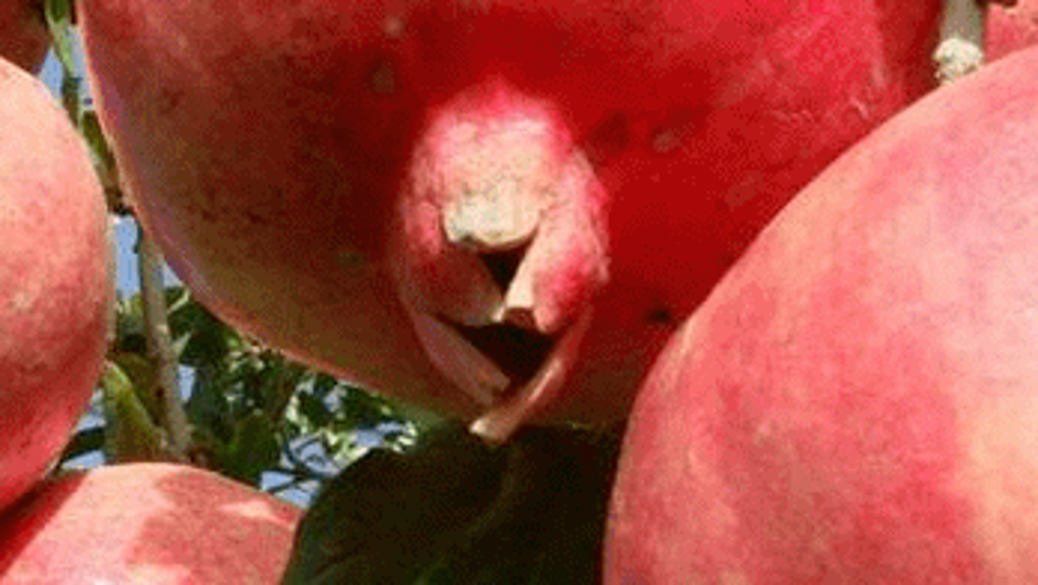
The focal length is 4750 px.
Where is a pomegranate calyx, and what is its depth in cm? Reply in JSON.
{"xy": [499, 252], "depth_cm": 54.5}
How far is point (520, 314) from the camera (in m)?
0.545
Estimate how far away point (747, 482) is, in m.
0.487
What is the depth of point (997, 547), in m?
0.467
